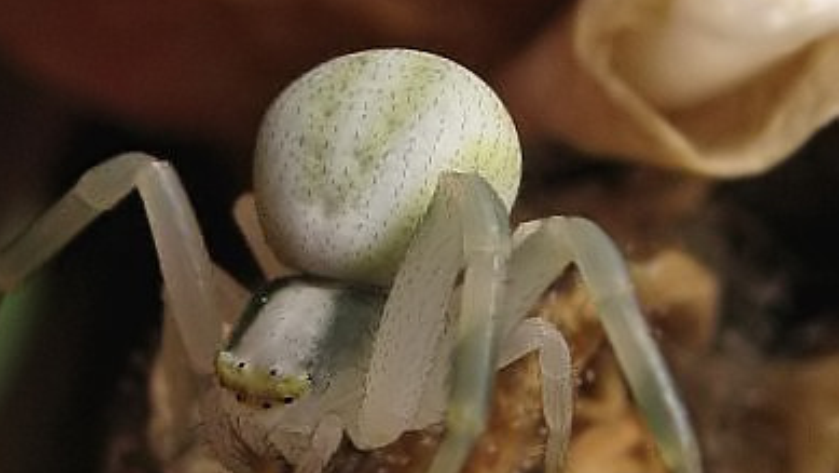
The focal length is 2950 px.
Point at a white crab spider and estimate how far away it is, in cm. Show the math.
Location: (376, 296)
Edge pixels: (85, 180), (686, 420)
Apparent size = sqrt((686 - 85)^2 + (420 - 180)^2) = 647 px
True size ≈ 1.2 cm
Distance from the camera = focal length * true size / apparent size = 2950 * 1.2 / 647 = 5.5 cm
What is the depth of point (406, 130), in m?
0.06
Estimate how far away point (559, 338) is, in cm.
5.7
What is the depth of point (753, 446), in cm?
6.3
